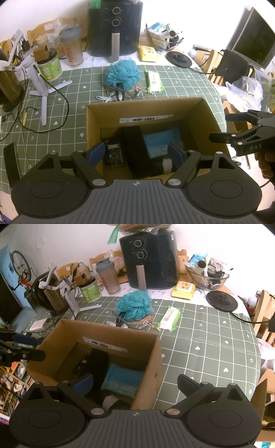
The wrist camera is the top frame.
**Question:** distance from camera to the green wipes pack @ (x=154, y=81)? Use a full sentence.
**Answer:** The green wipes pack @ (x=154, y=81) is at a depth of 0.494 m.

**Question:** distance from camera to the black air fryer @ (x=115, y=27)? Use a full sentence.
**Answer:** The black air fryer @ (x=115, y=27) appears at a camera distance of 0.441 m.

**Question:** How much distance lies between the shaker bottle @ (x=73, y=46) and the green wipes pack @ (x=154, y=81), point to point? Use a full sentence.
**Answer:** Measured in 3D, the distance from the shaker bottle @ (x=73, y=46) to the green wipes pack @ (x=154, y=81) is 0.363 m.

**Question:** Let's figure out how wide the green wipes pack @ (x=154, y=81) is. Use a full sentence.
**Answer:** A gripper closing on the green wipes pack @ (x=154, y=81) needs an opening of about 0.055 m.

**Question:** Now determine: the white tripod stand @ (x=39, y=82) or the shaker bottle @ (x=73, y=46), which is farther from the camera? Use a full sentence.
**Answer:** Of the white tripod stand @ (x=39, y=82) and the shaker bottle @ (x=73, y=46), the one with the larger depth is the shaker bottle.

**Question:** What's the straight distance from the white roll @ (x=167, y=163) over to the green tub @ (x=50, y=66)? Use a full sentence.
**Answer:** The white roll @ (x=167, y=163) and the green tub @ (x=50, y=66) are 0.545 m apart.

